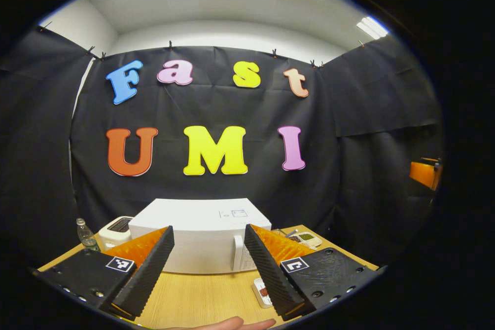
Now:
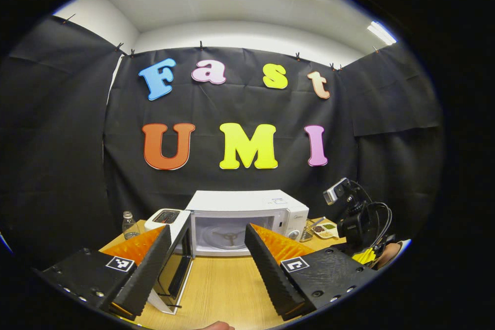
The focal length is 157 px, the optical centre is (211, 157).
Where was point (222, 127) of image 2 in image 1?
[187, 130]
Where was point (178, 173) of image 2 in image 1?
[141, 179]
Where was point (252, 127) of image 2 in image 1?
[219, 130]
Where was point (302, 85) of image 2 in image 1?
[278, 83]
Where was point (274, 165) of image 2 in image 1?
[244, 170]
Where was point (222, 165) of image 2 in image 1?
[186, 170]
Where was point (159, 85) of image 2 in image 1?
[125, 88]
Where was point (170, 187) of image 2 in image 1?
[134, 193]
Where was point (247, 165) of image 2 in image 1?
[213, 170]
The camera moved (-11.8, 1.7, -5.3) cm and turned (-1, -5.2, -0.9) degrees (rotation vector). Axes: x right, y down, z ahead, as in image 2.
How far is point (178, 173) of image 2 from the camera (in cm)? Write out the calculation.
Match in image 1: (141, 179)
Lens distortion: too large to triangulate
Estimated depth ≈ 83.7 cm
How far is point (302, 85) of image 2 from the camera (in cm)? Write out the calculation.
Match in image 1: (278, 83)
Lens distortion: too large to triangulate
Estimated depth ≈ 83.8 cm
